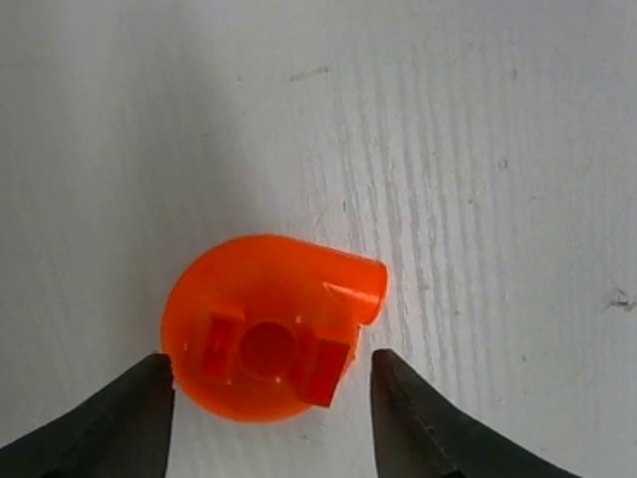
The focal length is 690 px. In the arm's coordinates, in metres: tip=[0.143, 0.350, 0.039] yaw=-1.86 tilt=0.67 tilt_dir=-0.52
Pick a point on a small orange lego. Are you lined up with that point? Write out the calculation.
Small orange lego: pixel (263, 318)
Where the gripper would land if lowered straight down: (271, 367)
Error right in the picture ≈ -0.002 m
Error up in the picture ≈ 0.011 m
Picture right, in the arm's axes = (cos(yaw), sin(yaw)) = (cos(-1.86), sin(-1.86)) = (-0.285, -0.958)
Picture up, in the arm's axes = (-sin(yaw), cos(yaw)) = (0.958, -0.285)
Move = error right × picture right + error up × picture up = -0.002 × (-0.285, -0.958) + 0.011 × (0.958, -0.285) = (0.011, -0.001) m
Target = tip + move = (0.143, 0.350) + (0.011, -0.001) = (0.154, 0.349) m
Length of the move = √(0.011² + (-0.001)²) = 0.011 m
Lined up (within 0.02 m)? 0.011 < 0.02, so yes
